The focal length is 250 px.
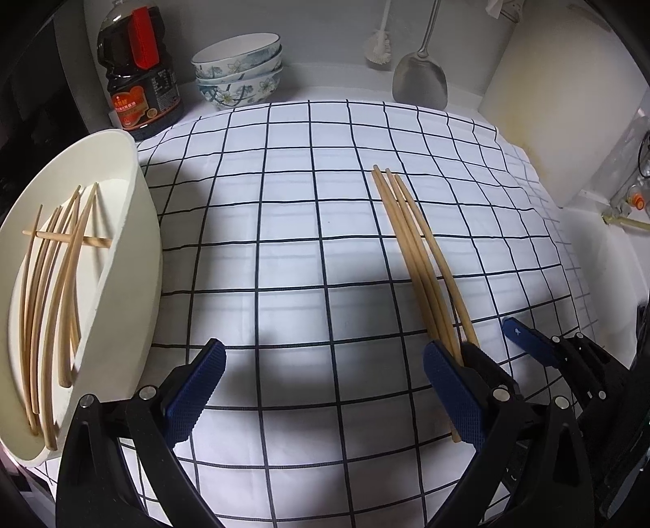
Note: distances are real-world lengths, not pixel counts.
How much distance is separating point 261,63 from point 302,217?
0.670 ft

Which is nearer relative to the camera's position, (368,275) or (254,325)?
(254,325)

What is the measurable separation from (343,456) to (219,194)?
0.222 meters

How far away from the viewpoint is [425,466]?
0.114 metres

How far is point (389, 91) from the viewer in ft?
1.107

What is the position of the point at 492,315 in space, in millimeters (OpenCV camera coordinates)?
(137, 36, 168)

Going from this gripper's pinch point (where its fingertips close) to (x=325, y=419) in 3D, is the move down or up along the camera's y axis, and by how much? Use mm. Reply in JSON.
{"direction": "down", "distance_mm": 53}

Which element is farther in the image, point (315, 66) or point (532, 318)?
point (315, 66)

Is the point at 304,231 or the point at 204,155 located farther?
the point at 204,155

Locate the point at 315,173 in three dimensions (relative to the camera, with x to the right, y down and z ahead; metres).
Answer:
(-0.009, -0.092, 0.219)

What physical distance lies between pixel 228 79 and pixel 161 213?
171mm

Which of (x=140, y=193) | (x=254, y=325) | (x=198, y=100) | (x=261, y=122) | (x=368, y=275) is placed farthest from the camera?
(x=198, y=100)

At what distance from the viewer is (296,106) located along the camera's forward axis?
0.245 metres

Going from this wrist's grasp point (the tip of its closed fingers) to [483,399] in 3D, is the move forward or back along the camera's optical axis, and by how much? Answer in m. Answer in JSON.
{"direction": "back", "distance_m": 0.068}

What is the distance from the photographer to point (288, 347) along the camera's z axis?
0.149m

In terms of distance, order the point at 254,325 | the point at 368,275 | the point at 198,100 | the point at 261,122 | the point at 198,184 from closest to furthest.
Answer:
1. the point at 254,325
2. the point at 368,275
3. the point at 198,184
4. the point at 261,122
5. the point at 198,100

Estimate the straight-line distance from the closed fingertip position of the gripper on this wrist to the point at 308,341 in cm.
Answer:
2.5

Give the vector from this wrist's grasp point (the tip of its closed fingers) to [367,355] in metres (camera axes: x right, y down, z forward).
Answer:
(0.027, 0.018, 0.019)

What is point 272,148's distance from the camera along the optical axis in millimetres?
231

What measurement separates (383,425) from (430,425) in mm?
33

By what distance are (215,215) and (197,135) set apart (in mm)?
131

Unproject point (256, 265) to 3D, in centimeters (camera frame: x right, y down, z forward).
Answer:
(-4.8, -0.5, 17.2)

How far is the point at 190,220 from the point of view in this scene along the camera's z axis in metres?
0.185

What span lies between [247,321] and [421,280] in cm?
12.6

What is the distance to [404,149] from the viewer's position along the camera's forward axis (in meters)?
0.250

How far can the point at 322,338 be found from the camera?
0.153 metres

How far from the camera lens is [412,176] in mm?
229
